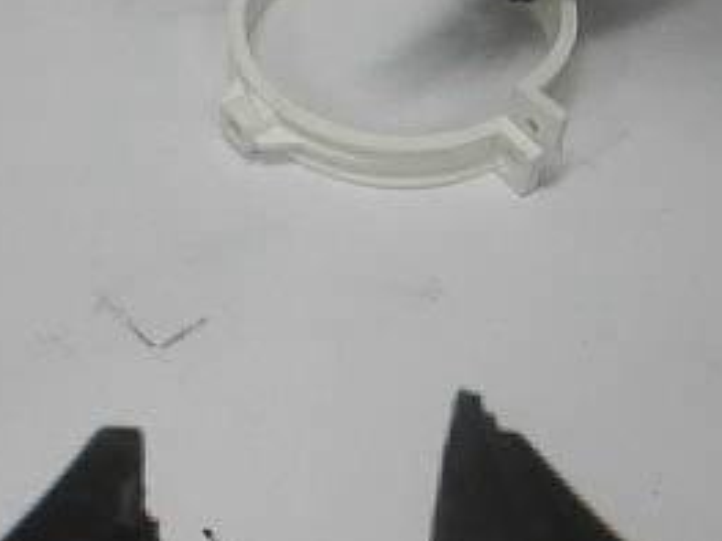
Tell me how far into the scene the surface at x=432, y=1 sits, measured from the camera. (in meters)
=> 0.506
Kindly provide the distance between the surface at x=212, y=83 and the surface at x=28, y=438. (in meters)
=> 0.150
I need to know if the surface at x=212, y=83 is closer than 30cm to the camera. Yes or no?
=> No
